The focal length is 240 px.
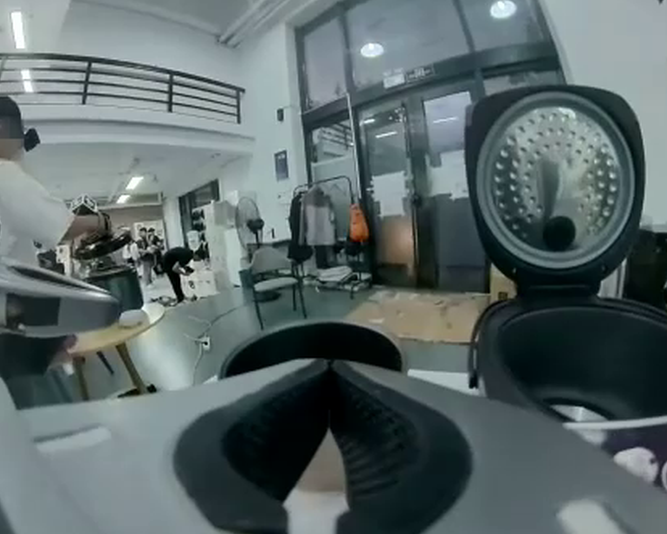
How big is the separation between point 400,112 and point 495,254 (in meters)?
3.08

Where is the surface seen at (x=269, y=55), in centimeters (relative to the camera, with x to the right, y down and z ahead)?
(-110.8, -360.9, 324.1)

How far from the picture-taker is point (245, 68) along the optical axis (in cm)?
362.2

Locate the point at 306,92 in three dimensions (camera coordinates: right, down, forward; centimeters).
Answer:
(-43.7, -282.8, 338.8)

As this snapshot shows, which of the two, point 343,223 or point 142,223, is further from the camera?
point 142,223

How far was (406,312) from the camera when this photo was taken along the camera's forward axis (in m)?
2.43

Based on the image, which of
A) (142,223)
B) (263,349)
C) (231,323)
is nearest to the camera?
(263,349)

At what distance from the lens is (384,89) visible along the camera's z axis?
2600 millimetres

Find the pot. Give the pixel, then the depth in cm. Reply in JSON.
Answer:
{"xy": [308, 350], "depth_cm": 39.7}

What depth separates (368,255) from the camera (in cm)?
338.0

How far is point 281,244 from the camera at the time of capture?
387.0cm

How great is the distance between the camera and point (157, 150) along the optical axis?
10.103ft

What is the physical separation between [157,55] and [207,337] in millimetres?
4329

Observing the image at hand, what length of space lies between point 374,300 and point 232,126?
3.55 m

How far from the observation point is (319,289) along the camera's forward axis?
3.49 meters

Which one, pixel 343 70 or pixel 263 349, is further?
pixel 343 70

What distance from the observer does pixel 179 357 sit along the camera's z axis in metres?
1.93

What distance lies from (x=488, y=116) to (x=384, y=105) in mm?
3153
